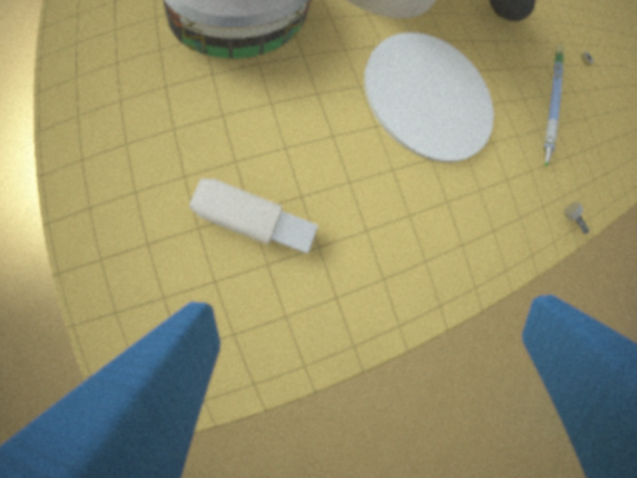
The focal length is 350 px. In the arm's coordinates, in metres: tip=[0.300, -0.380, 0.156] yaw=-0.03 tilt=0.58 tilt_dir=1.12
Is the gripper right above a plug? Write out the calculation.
Plug: at (250, 215)
Going straight down, the gripper lands at: (312, 303)
Offset right in the image ≈ -0.030 m
Offset up in the image ≈ 0.039 m
Image right, in the arm's axes = (cos(yaw), sin(yaw)) = (cos(-0.03), sin(-0.03)) = (1.000, -0.030)
Image up, in the arm's axes = (-sin(yaw), cos(yaw)) = (0.030, 1.000)
Move = offset right × image right + offset up × image up = -0.030 × (1.000, -0.030) + 0.039 × (0.030, 1.000) = (-0.029, 0.040) m
Target = tip + move = (0.300, -0.380) + (-0.029, 0.040) = (0.271, -0.340) m
Distance to move = √((-0.029)² + 0.040²) = 0.049 m
Lined up (within 0.02 m)? 0.049 ≥ 0.02, so no
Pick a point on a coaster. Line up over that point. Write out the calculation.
Coaster: at (429, 97)
Going straight down, the gripper lands at: (312, 303)
Offset right in the image ≈ 0.068 m
Offset up in the image ≈ 0.116 m
Image right, in the arm's axes = (cos(yaw), sin(yaw)) = (cos(-0.03), sin(-0.03)) = (1.000, -0.030)
Image up, in the arm's axes = (-sin(yaw), cos(yaw)) = (0.030, 1.000)
Move = offset right × image right + offset up × image up = 0.068 × (1.000, -0.030) + 0.116 × (0.030, 1.000) = (0.071, 0.114) m
Target = tip + move = (0.300, -0.380) + (0.071, 0.114) = (0.371, -0.266) m
Distance to move = √(0.071² + 0.114²) = 0.134 m
Lined up already (within 0.02 m)? 0.134 ≥ 0.02, so no
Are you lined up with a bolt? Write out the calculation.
Bolt: at (574, 212)
Going straight down, the gripper lands at: (312, 303)
Offset right in the image ≈ 0.180 m
Offset up in the image ≈ 0.050 m
Image right, in the arm's axes = (cos(yaw), sin(yaw)) = (cos(-0.03), sin(-0.03)) = (1.000, -0.030)
Image up, in the arm's axes = (-sin(yaw), cos(yaw)) = (0.030, 1.000)
Move = offset right × image right + offset up × image up = 0.180 × (1.000, -0.030) + 0.050 × (0.030, 1.000) = (0.181, 0.045) m
Target = tip + move = (0.300, -0.380) + (0.181, 0.045) = (0.481, -0.335) m
Distance to move = √(0.181² + 0.045²) = 0.187 m
Lined up (within 0.02 m)? 0.187 ≥ 0.02, so no
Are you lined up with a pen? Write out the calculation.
Pen: at (554, 104)
Going straight down, the gripper lands at: (312, 303)
Offset right in the image ≈ 0.185 m
Offset up in the image ≈ 0.138 m
Image right, in the arm's axes = (cos(yaw), sin(yaw)) = (cos(-0.03), sin(-0.03)) = (1.000, -0.030)
Image up, in the arm's axes = (-sin(yaw), cos(yaw)) = (0.030, 1.000)
Move = offset right × image right + offset up × image up = 0.185 × (1.000, -0.030) + 0.138 × (0.030, 1.000) = (0.189, 0.132) m
Target = tip + move = (0.300, -0.380) + (0.189, 0.132) = (0.489, -0.248) m
Distance to move = √(0.189² + 0.132²) = 0.231 m
Lined up (within 0.02 m)? 0.231 ≥ 0.02, so no
